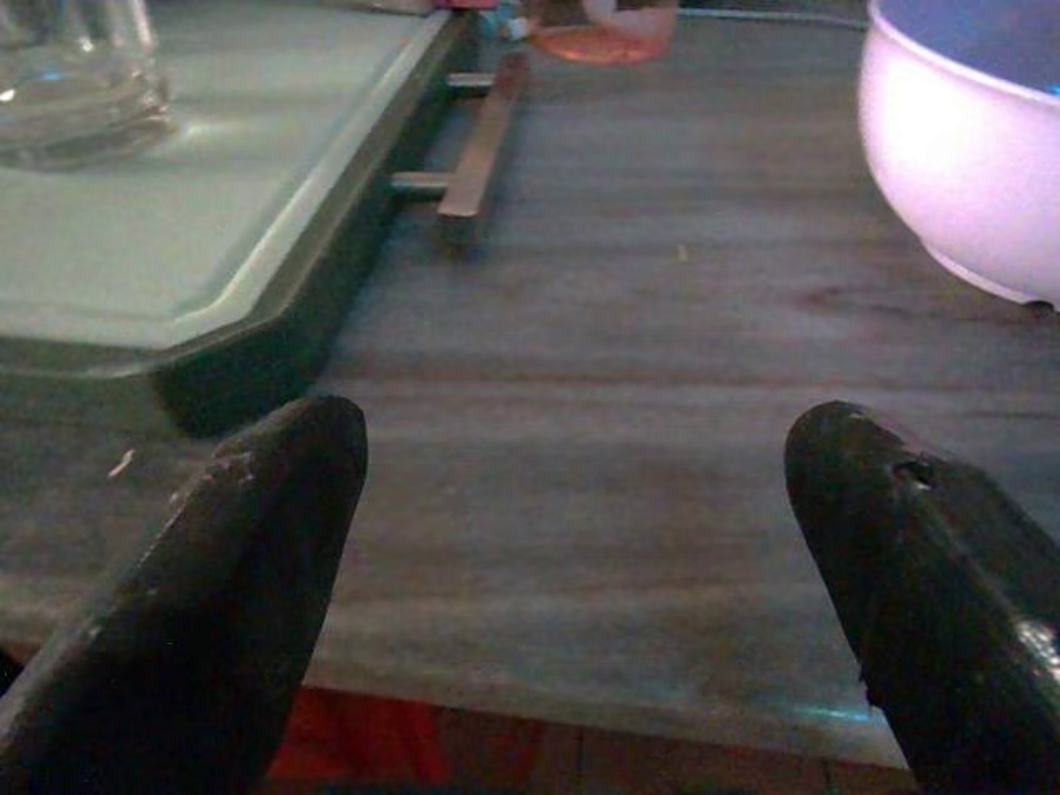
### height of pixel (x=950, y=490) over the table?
0.059 m.

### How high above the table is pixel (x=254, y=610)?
0.053 m.

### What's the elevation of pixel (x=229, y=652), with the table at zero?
0.054 m.

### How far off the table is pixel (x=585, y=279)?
0.000 m.

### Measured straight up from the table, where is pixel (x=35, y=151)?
0.026 m.

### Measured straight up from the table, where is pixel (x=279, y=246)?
0.020 m.

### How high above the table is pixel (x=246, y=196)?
0.019 m.

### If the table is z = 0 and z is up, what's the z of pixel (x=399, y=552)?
0.000 m.

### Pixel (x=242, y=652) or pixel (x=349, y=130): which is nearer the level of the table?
Pixel (x=349, y=130).

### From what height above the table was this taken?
0.115 m.

